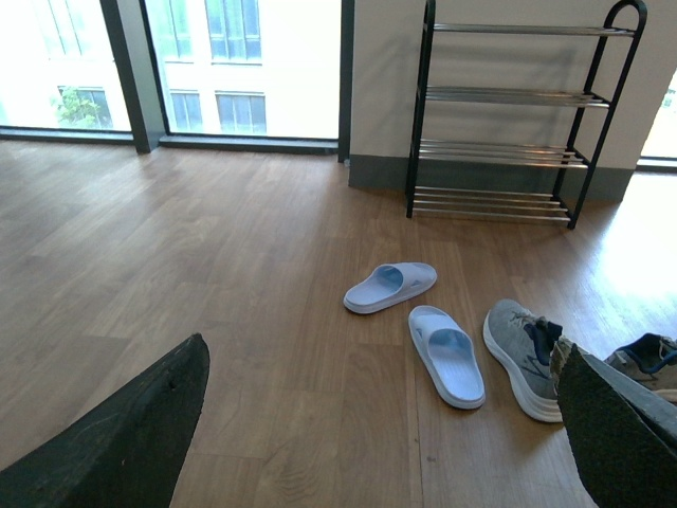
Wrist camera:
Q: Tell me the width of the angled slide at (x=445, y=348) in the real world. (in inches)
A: 3.8
